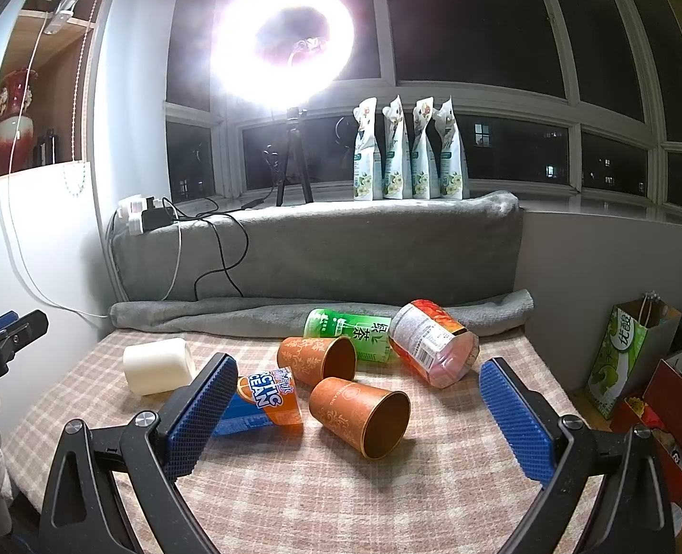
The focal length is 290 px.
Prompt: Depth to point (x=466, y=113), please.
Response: Depth: 101.4 cm.

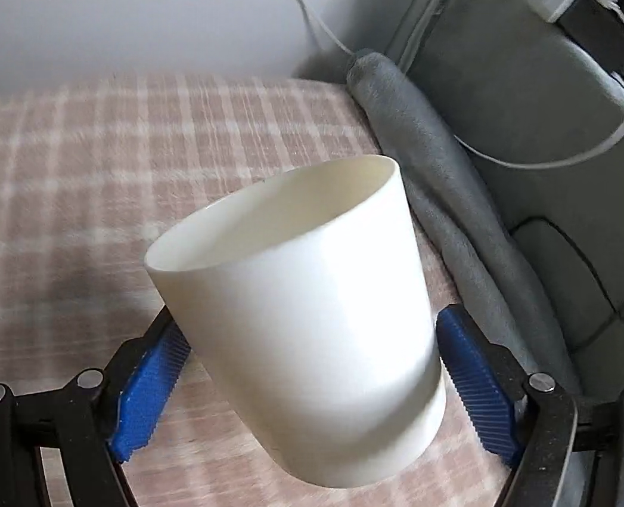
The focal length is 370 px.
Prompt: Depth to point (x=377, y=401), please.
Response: Depth: 8.8 cm.

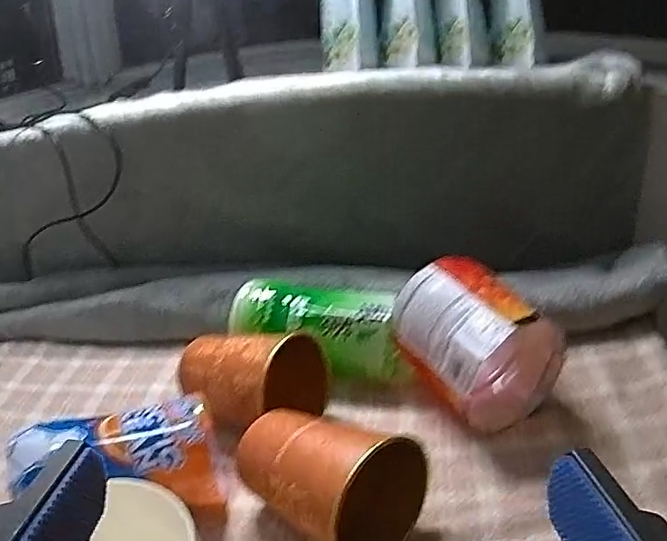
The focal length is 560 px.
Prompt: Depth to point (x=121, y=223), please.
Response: Depth: 48.1 cm.

